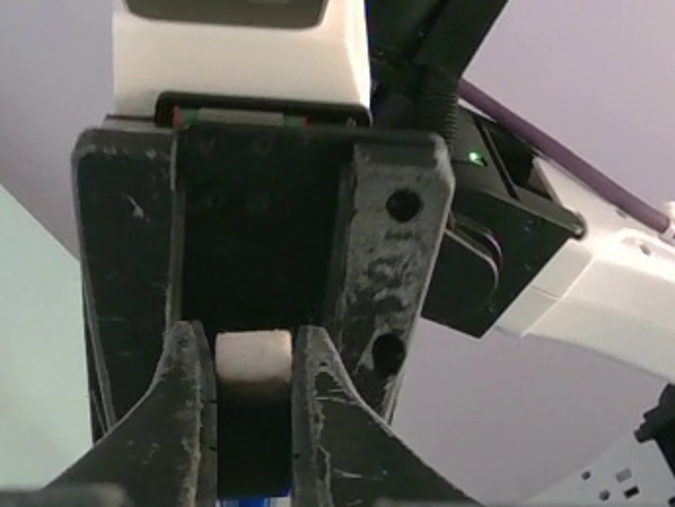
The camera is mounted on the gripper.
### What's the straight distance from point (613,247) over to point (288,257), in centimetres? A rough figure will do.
17 cm

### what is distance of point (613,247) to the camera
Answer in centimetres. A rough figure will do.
32 cm

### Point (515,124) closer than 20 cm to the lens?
no

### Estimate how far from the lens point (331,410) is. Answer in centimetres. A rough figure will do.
10 cm

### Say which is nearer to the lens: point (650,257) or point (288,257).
point (288,257)

